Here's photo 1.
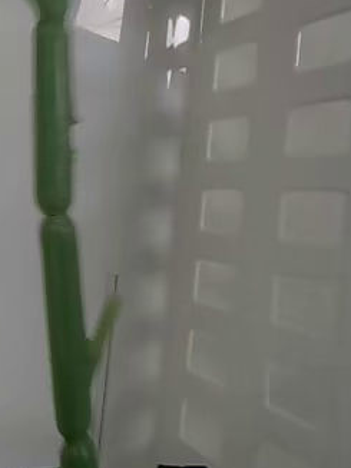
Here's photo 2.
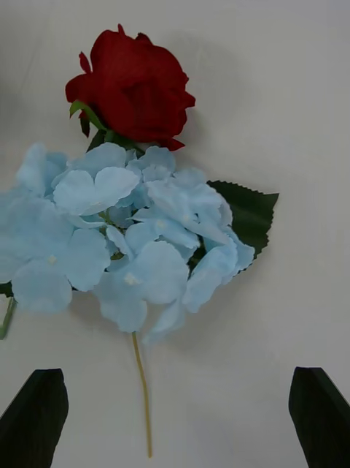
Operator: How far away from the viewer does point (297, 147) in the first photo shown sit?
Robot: 0.171 metres
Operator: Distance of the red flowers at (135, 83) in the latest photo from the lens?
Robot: 0.178 metres
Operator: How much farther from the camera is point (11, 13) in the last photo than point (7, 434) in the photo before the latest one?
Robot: 0.073 metres
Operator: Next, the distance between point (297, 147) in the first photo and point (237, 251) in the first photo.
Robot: 0.041 metres
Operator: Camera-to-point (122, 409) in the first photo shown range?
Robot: 0.210 metres
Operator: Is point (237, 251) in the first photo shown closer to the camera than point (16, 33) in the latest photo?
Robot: yes
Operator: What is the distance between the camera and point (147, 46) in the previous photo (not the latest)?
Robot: 0.203 metres
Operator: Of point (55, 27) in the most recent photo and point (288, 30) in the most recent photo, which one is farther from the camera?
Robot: point (55, 27) in the most recent photo
